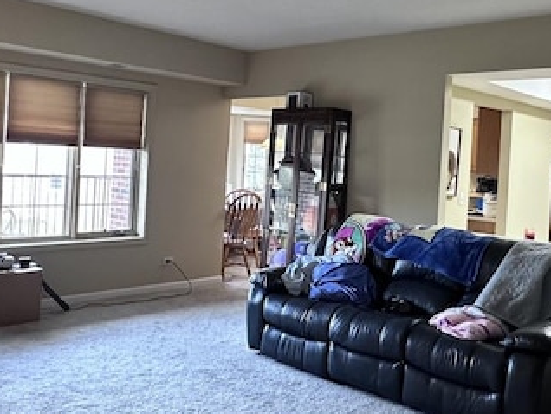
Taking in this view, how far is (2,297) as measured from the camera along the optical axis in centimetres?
489

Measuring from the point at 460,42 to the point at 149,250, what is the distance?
11.7 ft

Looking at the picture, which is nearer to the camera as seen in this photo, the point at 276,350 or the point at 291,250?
the point at 276,350

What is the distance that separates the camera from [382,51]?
535 cm

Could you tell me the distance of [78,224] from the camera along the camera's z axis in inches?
233

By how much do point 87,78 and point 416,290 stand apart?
353 cm

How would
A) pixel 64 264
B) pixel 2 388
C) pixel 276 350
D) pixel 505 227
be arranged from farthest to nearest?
pixel 505 227
pixel 64 264
pixel 276 350
pixel 2 388

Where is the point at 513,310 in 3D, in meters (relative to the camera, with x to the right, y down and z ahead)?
(1.41, 0.61, 3.71)

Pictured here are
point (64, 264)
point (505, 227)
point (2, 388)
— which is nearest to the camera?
point (2, 388)

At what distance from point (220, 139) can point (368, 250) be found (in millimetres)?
2777

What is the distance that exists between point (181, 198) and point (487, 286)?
3585 millimetres

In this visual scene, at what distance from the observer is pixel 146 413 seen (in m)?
3.41

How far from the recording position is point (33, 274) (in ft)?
16.6

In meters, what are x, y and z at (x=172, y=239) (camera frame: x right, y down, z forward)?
(-1.08, 0.33, 6.54)

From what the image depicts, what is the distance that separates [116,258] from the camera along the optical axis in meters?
6.07

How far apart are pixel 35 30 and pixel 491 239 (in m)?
3.81

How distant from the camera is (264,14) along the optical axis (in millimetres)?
4810

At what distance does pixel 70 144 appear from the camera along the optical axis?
5.70 meters

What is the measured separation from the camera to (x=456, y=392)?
3.42 meters

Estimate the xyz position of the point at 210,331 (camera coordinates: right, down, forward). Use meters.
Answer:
(-0.52, 0.98, 5.04)

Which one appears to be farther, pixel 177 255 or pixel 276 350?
pixel 177 255

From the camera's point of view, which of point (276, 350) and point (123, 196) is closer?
point (276, 350)

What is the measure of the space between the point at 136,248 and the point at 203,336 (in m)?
1.68
